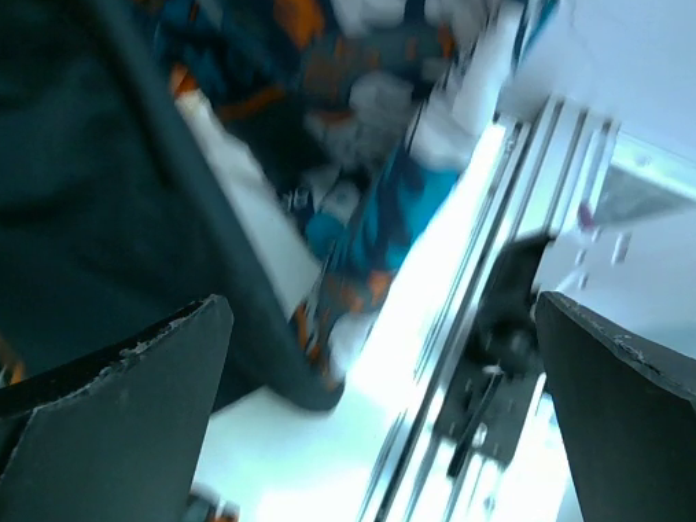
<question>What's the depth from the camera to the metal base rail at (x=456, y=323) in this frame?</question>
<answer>0.497 m.</answer>
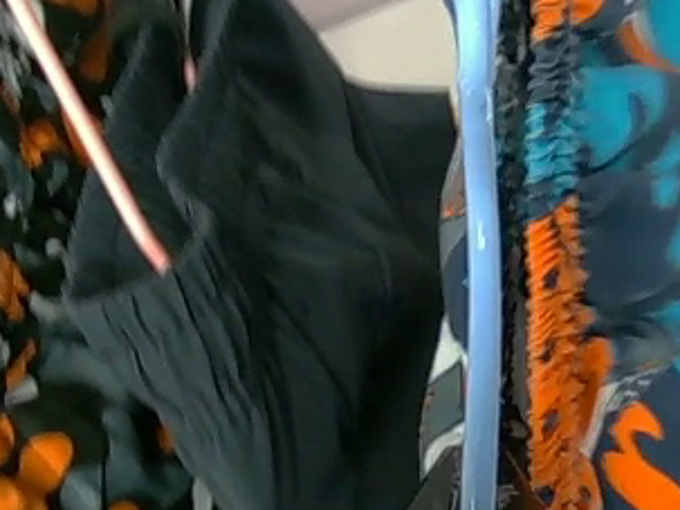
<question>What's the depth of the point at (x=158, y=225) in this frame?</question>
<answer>0.237 m.</answer>
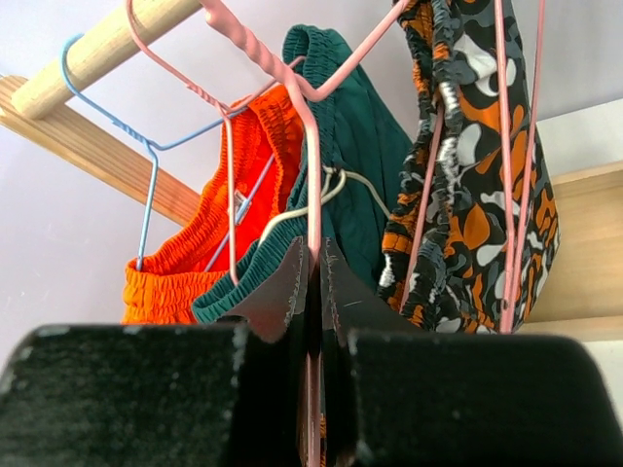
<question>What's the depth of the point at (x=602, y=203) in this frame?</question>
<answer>0.582 m.</answer>
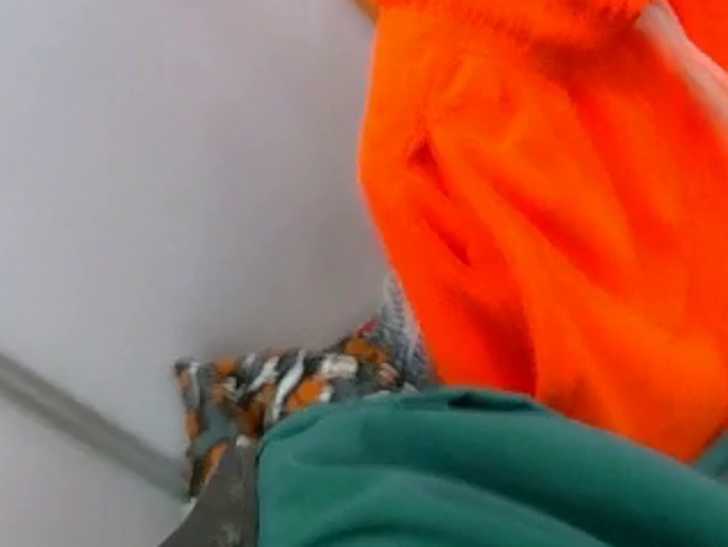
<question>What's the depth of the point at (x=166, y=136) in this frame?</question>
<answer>0.766 m.</answer>
